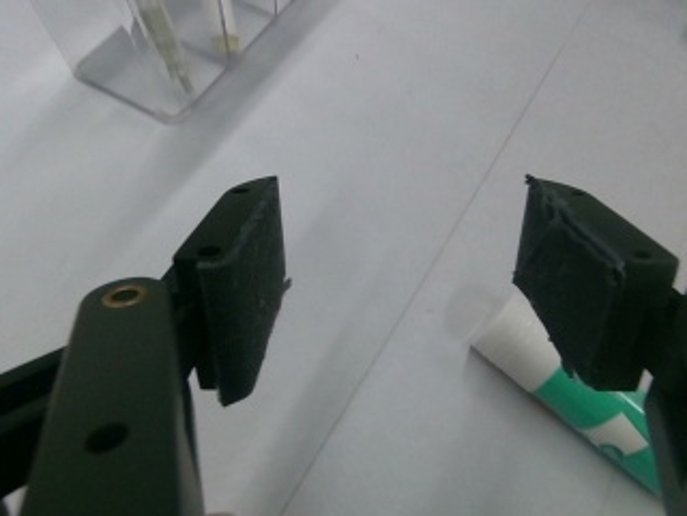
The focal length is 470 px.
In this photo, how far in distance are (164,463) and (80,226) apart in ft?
0.539

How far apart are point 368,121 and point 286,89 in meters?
0.043

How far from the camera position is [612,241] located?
0.077 metres

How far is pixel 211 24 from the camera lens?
0.198 m

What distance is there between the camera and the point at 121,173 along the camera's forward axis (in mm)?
200

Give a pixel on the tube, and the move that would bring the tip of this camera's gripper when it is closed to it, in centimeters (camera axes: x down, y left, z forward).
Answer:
[548,377], offset (4.4, -5.7, 4.4)

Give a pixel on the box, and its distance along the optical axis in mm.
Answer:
[162, 52], 180 mm

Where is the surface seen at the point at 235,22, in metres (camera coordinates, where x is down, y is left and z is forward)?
(-0.107, 0.049, 0.214)

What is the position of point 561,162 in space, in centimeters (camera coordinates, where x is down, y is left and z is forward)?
(-4.6, -10.5, 21.8)

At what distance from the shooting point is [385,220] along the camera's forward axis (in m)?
0.198

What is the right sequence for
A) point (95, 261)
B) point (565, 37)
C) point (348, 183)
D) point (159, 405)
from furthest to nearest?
point (565, 37), point (348, 183), point (95, 261), point (159, 405)

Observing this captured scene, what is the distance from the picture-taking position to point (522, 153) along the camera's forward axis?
21.8 cm

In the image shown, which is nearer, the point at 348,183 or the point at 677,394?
the point at 677,394

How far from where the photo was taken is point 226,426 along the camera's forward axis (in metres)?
0.158

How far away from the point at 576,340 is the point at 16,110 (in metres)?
0.237

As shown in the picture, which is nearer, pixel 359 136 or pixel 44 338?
pixel 44 338

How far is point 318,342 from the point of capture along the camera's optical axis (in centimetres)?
17.3

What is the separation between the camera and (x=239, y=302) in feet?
0.262

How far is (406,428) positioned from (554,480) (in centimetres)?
5.4
